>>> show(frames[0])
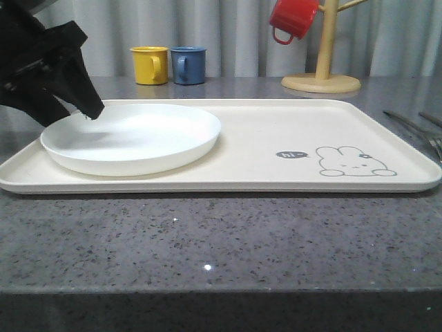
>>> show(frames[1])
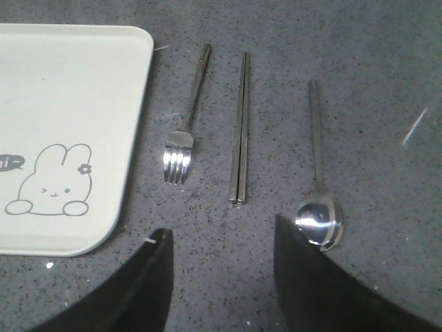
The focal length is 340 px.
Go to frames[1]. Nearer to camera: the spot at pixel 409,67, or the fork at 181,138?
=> The fork at 181,138.
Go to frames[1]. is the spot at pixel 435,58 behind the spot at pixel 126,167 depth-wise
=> Yes.
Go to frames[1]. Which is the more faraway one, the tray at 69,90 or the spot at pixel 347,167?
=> The tray at 69,90.
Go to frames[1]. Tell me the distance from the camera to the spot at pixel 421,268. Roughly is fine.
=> 25 centimetres.
